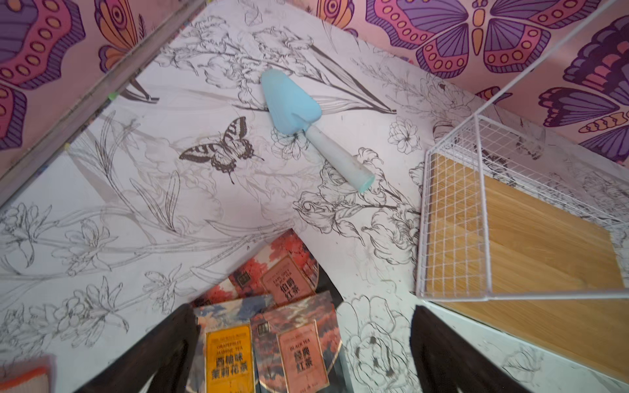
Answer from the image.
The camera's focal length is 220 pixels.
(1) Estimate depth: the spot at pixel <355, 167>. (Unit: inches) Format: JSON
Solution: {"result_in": 9.9}
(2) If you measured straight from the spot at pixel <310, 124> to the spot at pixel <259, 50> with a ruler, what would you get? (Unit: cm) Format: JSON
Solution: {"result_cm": 15.0}
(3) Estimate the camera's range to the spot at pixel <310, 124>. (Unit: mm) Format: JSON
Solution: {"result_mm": 288}
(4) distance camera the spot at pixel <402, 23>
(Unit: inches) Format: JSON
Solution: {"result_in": 15.0}
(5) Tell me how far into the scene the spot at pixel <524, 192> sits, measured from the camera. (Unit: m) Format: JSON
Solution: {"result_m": 0.333}
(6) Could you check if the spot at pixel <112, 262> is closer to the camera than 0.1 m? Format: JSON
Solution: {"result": false}
